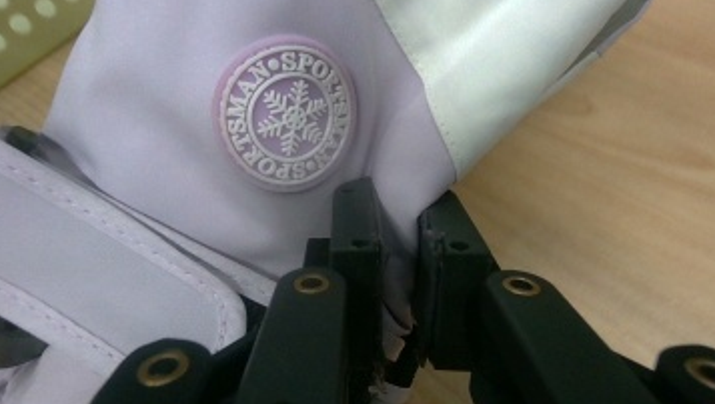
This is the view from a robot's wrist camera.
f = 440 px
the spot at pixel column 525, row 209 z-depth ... 18 cm.
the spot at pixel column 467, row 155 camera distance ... 9 cm.
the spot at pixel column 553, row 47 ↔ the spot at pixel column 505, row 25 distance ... 1 cm.
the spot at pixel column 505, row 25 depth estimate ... 9 cm.
